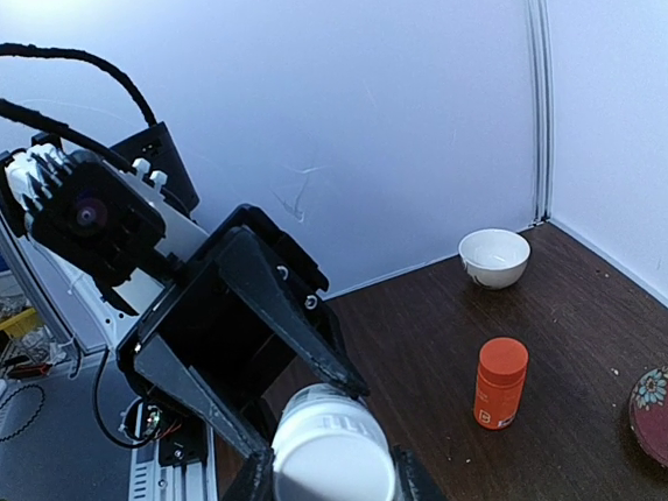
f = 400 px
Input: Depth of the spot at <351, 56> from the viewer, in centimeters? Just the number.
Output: 56.8
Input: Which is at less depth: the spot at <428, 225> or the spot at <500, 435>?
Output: spot at <500, 435>
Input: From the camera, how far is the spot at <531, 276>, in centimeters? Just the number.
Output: 61.3
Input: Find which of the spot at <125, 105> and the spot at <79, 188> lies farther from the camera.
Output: spot at <125, 105>
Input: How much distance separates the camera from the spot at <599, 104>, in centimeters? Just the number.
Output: 54.2
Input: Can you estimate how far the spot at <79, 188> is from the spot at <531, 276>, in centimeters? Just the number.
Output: 65.6
